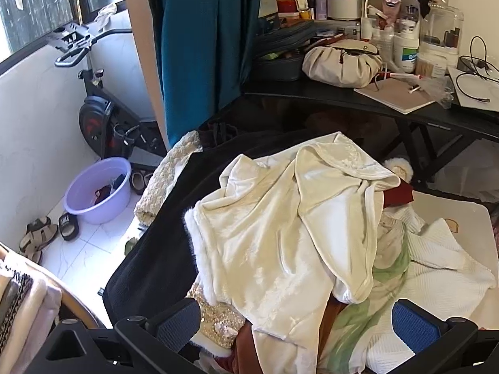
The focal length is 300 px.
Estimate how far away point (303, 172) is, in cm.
64.8
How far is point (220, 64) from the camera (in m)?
0.702
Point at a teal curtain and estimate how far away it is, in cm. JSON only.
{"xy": [205, 43], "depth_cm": 62.7}
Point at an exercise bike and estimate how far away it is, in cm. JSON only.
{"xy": [100, 116], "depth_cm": 135.4}
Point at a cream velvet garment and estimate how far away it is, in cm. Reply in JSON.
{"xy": [278, 230], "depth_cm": 56.5}
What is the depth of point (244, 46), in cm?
72.3
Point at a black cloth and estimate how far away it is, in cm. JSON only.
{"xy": [152, 262], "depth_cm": 57.5}
